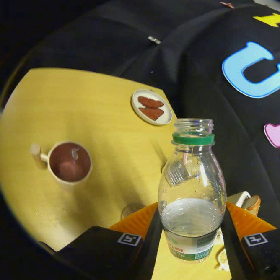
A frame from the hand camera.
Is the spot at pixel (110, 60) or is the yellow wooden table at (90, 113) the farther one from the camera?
The spot at pixel (110, 60).
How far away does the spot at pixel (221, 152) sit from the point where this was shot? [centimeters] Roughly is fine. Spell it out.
Fifty centimetres.
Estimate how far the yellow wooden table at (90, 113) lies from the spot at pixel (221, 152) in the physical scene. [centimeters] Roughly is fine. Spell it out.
Fifty-four centimetres.
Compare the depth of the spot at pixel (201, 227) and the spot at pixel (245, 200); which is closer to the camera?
The spot at pixel (201, 227).
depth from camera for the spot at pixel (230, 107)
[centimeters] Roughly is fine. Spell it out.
Forty-five centimetres.
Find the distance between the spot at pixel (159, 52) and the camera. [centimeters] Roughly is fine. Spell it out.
Seventy-seven centimetres.
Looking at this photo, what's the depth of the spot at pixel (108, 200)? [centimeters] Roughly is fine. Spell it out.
Twenty-nine centimetres.
